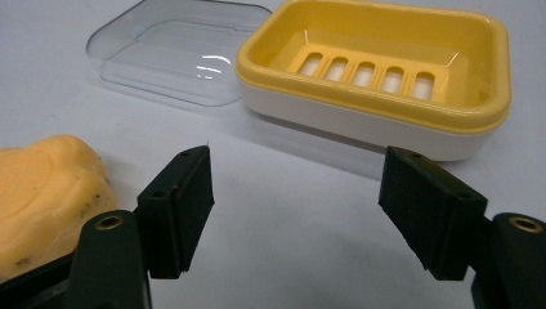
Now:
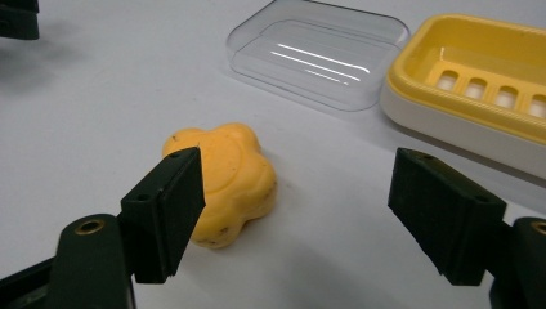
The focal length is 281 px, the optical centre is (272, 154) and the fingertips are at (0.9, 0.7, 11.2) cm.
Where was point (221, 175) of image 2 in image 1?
[18, 198]
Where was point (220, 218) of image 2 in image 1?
[13, 248]
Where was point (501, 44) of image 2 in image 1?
[353, 21]
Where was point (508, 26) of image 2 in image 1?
[354, 3]
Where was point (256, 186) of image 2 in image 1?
[64, 203]
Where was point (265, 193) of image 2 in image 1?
[80, 210]
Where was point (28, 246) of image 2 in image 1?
out of view
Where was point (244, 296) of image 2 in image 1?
out of view
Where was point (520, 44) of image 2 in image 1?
[369, 19]
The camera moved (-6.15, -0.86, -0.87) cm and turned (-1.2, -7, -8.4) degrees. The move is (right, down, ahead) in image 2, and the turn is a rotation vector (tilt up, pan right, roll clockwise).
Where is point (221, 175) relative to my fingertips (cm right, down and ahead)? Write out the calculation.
Match in image 1: (18, 198)
Lens distortion: small
Without the rotation = (18, 198) rotated by (1.2, 7, 8.4) degrees = (72, 157)
Parallax in x = 72 - 221 = -149 px
Pixels from centre = 72 - 272 = -200 px
Depth = (focal length * move right - pixels from centre * move ahead) / parallax = (281 * (-6.15) - (-200) * (-0.87)) / (-149) = (-1728.15 - 174) / (-149) = -1902.15 / (-149) = 12.8 cm
Right of the camera = (x - centre x) * depth / focal length = (221 - 272) * 12.8 / 281 = -2.3 cm
Down from the camera = (y - centre y) * depth / focal length = (175 - 154) * 12.8 / 281 = 1.0 cm
From the fingertips = (right, down, depth) - fingertips = (-2.3, 1.0, 12.8) - (0.9, 0.7, 11.2) = (-3.2, 0.3, 1.6) cm
Between the fingers? maybe
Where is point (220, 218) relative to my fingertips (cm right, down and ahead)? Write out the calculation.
Match in image 1: (13, 248)
Lens distortion: small
Without the rotation = (13, 248) rotated by (1.2, 7, 8.4) degrees = (62, 200)
Parallax in x = 62 - 220 = -158 px
Pixels from centre = 62 - 272 = -210 px
Depth = (focal length * move right - pixels from centre * move ahead) / parallax = (281 * (-6.15) - (-210) * (-0.87)) / (-158) = (-1728.15 - 182.7) / (-158) = -1910.85 / (-158) = 12.1 cm
Right of the camera = (x - centre x) * depth / focal length = (220 - 272) * 12.1 / 281 = -2.2 cm
Down from the camera = (y - centre y) * depth / focal length = (218 - 154) * 12.1 / 281 = 2.8 cm
From the fingertips = (right, down, depth) - fingertips = (-2.2, 2.8, 12.1) - (0.9, 0.7, 11.2) = (-3.1, 2.1, 0.9) cm
Between the fingers? no
